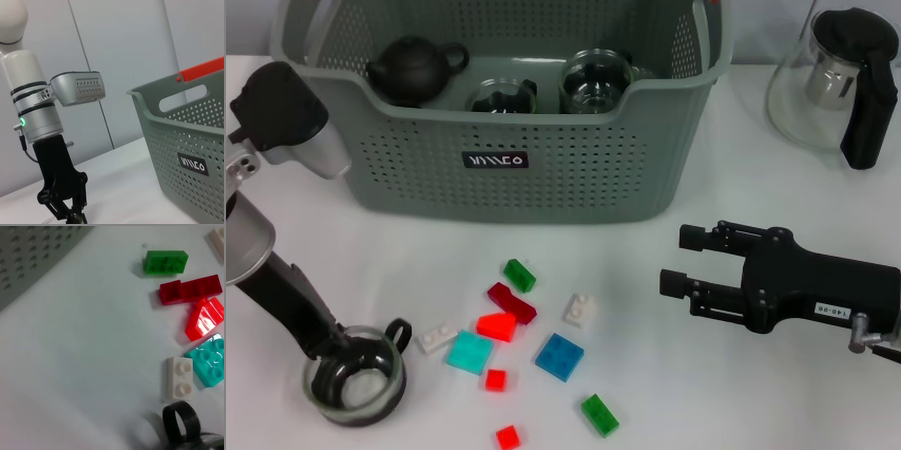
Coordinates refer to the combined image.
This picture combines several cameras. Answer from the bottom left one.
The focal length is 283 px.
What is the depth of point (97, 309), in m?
0.222
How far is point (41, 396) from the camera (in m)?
0.201
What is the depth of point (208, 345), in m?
0.223
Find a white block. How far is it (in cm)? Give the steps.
Location: (179, 377)
Edge pixels: (168, 378), (192, 378)
Apparent size = 192 - 168 = 24 px
Physical size: about 1.7 cm
Depth = focal length * physical size / apparent size = 283 * 1.7 / 24 = 20.0 cm
